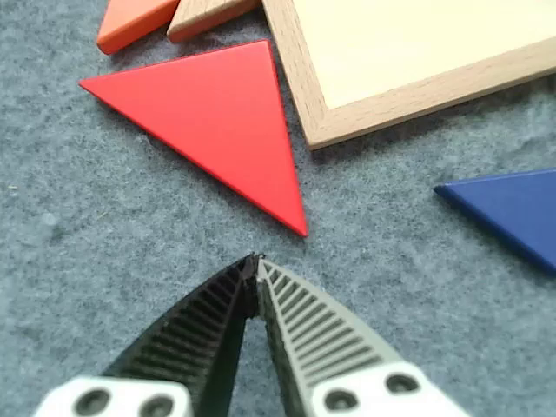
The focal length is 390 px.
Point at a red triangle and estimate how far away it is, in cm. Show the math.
Location: (211, 104)
Edges: (192, 160), (269, 45)
Apparent size = √((269 - 192)² + (160 - 45)²) = 138 px
True size ≈ 4.6 cm
Distance from the camera = focal length × true size / apparent size = 390 × 4.6 / 138 = 13.0 cm
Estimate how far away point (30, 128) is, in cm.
14.6
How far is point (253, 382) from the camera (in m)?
0.13
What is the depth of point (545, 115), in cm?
12.9
